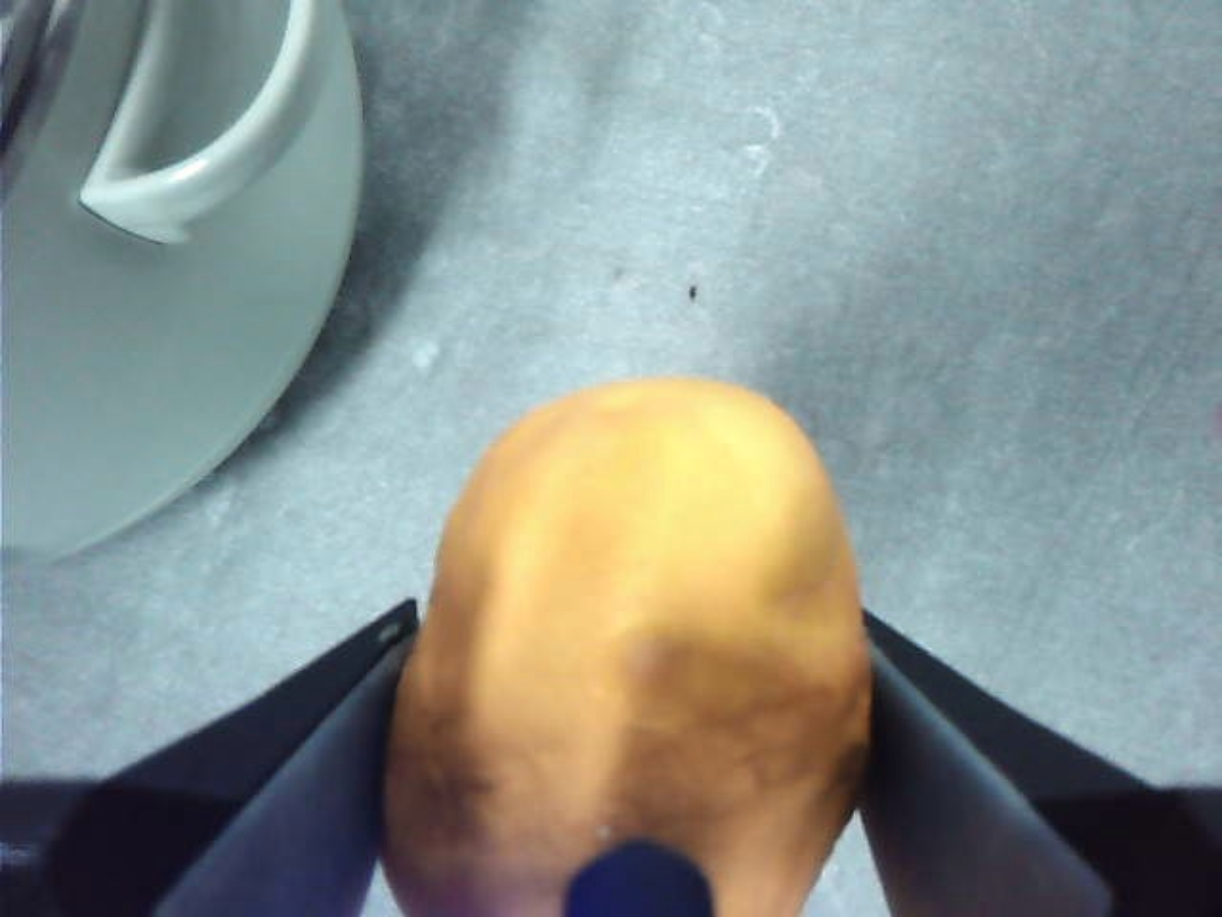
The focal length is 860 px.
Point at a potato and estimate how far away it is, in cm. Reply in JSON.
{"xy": [629, 629], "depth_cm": 8.4}
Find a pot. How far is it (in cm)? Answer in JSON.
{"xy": [193, 144], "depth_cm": 17.1}
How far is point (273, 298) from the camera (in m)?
0.22
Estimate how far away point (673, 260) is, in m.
0.27
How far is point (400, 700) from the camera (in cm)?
11.2
